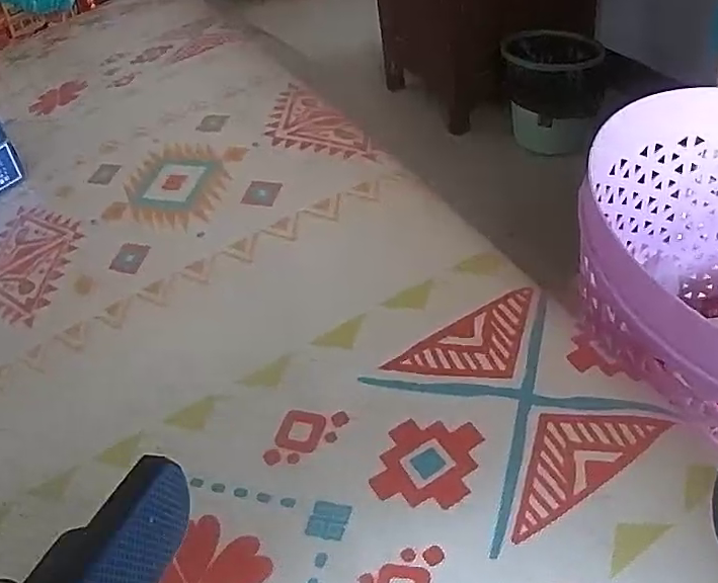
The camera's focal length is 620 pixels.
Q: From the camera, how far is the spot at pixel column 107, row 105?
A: That's 16.2 inches.
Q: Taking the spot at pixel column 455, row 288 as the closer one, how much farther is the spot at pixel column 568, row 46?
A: 47.1 inches farther.
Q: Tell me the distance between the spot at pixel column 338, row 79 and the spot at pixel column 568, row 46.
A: ~31.9 inches
